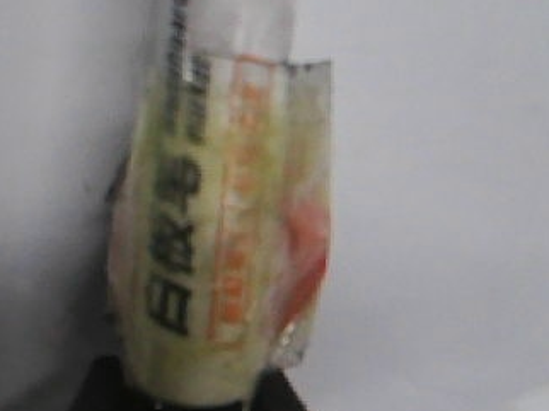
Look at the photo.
**Question:** Is the distance from the camera to the surface at 372,104 smaller than the distance from the camera to the surface at 486,311? True or false?
**Answer:** True

**Question:** Please verify whether the lens is less than 63 mm from the surface at 244,121. True or false?
**Answer:** False

**Question:** Is the surface at 454,178 nearer than 300 mm to the camera or not? True or false?
**Answer:** True

